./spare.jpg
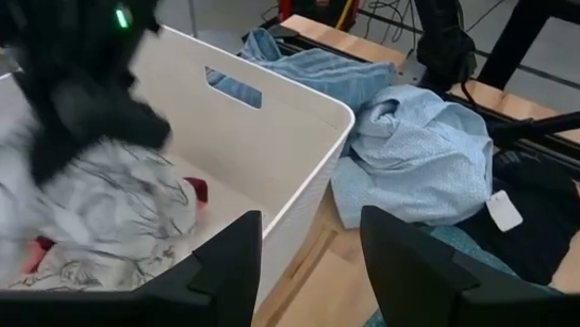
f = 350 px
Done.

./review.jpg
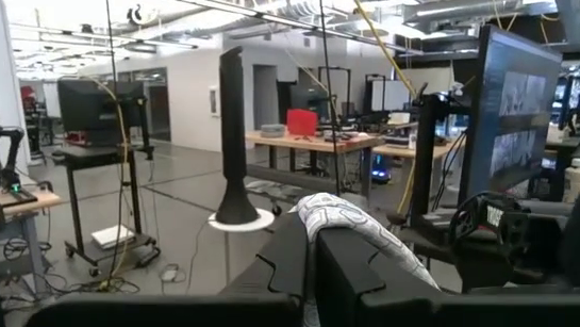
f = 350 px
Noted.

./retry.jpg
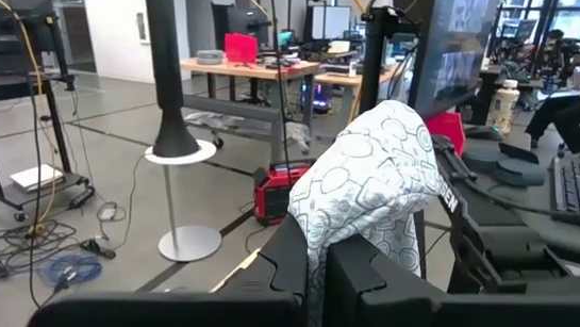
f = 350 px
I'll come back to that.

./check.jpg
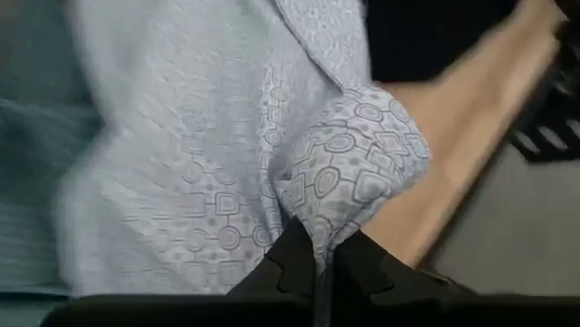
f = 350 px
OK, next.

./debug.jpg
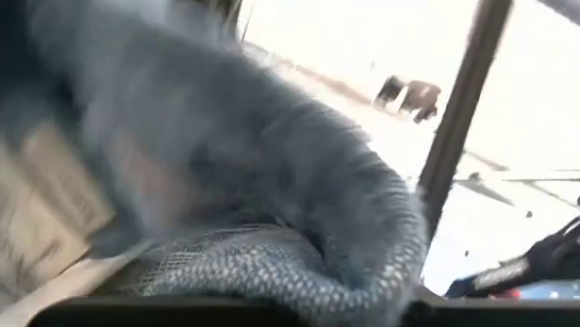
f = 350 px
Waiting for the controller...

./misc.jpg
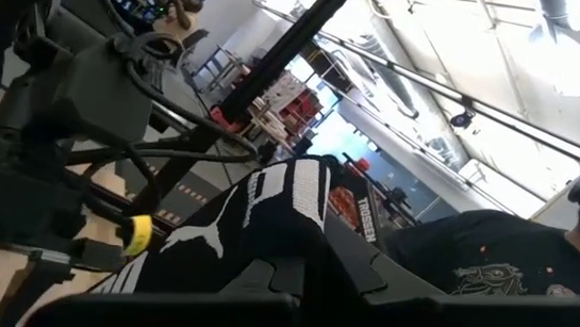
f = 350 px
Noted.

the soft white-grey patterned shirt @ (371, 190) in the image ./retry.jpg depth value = 0.090 metres
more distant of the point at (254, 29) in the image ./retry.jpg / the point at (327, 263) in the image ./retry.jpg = The point at (254, 29) in the image ./retry.jpg
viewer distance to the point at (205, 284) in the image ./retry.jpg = 1.906 metres
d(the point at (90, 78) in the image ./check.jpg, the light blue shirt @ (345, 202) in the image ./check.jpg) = 0.203 metres
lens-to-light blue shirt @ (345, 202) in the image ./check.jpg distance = 0.091 metres
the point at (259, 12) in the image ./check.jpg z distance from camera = 0.241 metres
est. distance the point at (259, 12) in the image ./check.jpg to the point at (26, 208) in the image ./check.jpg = 0.197 metres
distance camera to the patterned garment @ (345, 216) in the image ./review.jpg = 0.091 metres
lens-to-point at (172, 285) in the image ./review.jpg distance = 2.572 metres
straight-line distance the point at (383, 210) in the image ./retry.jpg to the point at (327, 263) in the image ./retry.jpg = 0.021 metres
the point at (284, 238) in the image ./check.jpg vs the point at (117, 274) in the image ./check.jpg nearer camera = The point at (284, 238) in the image ./check.jpg
